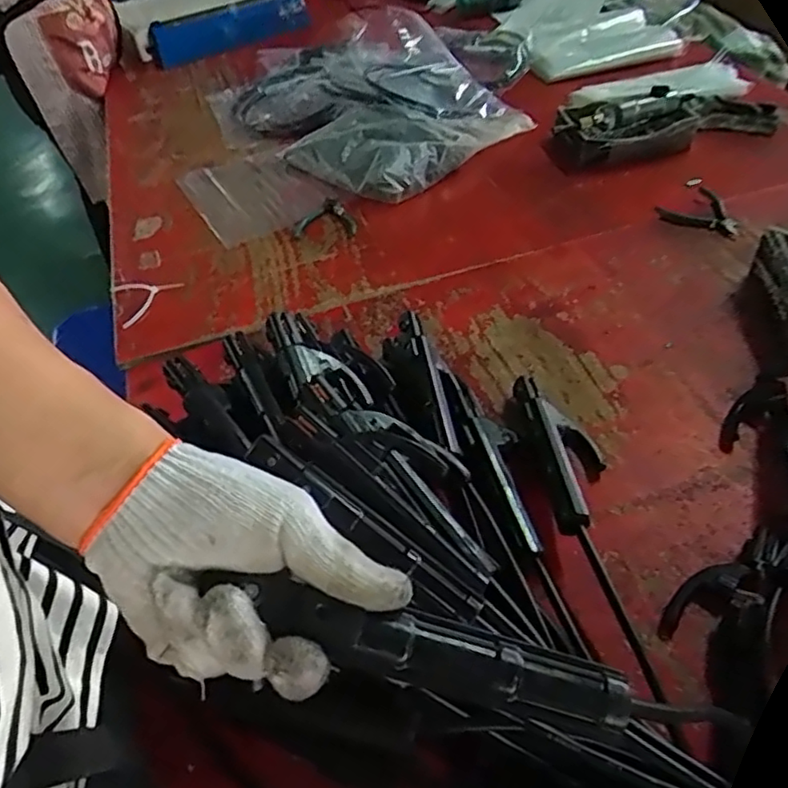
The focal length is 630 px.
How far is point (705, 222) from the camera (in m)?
0.92
